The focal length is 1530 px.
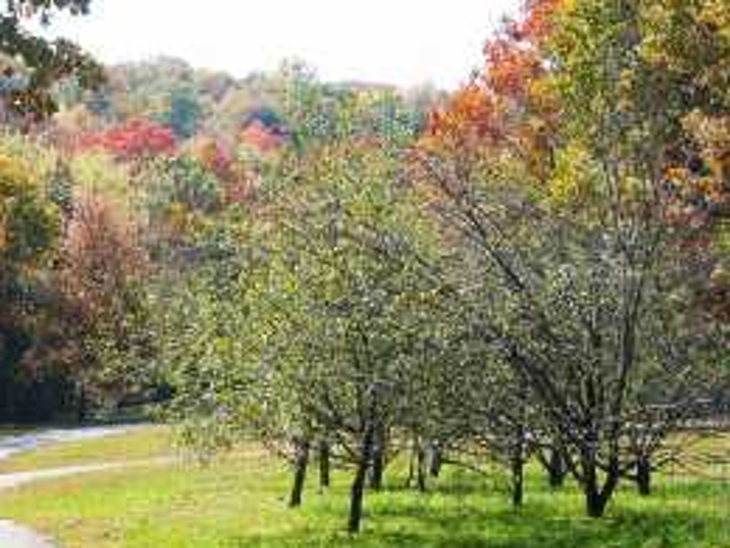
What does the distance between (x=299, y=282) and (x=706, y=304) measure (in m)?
12.3

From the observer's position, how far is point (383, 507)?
28506 millimetres

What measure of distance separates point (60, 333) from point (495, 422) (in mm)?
55865

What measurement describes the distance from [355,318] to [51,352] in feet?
183

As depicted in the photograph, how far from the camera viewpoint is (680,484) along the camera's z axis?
29.7 m

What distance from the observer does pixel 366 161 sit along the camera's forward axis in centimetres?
2677

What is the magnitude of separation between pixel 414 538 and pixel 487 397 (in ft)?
8.48

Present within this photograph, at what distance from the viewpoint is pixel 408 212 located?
26.1 meters

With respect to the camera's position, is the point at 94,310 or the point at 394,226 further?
the point at 94,310

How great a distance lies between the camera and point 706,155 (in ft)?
137

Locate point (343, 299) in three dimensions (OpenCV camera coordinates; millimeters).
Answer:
(-342, 401, 24231)

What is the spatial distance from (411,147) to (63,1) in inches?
401

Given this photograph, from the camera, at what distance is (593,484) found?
24.5m

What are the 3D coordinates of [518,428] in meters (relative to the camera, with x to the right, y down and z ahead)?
(2.49, 2.53, 25.30)

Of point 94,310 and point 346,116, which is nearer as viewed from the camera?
point 346,116

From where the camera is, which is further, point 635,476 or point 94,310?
point 94,310

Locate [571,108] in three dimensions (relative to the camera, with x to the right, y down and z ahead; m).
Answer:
(5.50, -4.44, 41.70)

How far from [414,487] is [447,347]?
9.14 meters

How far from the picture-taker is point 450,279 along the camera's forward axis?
24.5m

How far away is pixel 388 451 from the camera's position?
26500mm

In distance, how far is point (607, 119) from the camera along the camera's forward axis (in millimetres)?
25283
